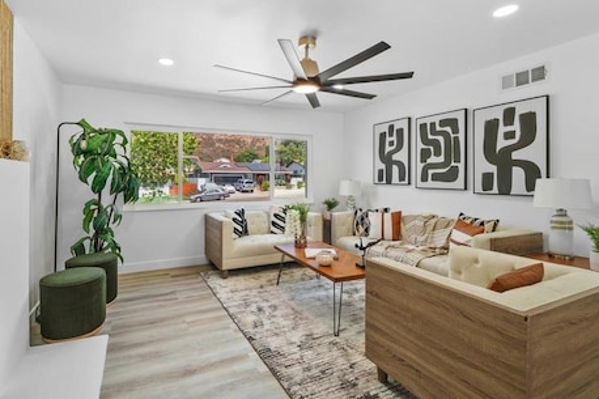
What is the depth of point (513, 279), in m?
1.52
